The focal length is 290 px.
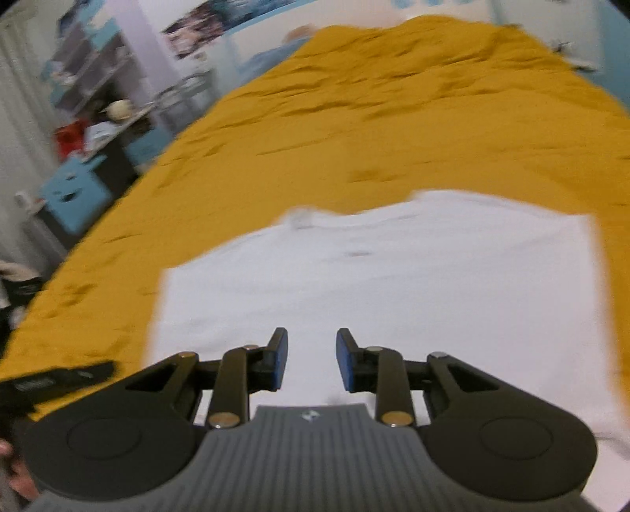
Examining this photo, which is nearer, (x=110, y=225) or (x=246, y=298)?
(x=246, y=298)

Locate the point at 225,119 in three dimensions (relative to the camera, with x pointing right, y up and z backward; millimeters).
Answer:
(-292, 504, -885)

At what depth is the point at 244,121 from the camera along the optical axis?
873 mm

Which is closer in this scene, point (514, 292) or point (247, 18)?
point (514, 292)

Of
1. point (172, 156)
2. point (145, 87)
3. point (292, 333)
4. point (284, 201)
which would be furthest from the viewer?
point (145, 87)

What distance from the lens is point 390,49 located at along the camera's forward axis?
2.721 ft

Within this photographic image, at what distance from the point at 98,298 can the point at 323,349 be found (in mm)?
457

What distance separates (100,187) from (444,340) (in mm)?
2007

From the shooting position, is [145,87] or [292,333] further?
[145,87]

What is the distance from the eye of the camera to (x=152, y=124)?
151.6 centimetres

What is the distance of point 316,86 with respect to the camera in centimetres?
90.8

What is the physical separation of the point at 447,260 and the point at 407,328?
0.247 feet

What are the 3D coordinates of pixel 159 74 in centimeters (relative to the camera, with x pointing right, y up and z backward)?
(-102.7, 130.4, -148.0)

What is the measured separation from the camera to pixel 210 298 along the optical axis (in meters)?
0.313

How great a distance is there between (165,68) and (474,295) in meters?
2.226

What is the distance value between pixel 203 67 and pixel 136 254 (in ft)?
5.603

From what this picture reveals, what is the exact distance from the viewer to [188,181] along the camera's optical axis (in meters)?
0.673

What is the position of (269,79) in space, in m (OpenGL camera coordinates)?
(-0.163, 0.734, -0.978)

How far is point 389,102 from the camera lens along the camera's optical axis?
1.912ft

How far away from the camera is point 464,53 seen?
0.685m

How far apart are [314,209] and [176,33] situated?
198.7 centimetres

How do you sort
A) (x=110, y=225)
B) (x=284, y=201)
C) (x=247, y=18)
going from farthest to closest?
(x=247, y=18) → (x=110, y=225) → (x=284, y=201)

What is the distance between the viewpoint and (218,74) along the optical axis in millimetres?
1549
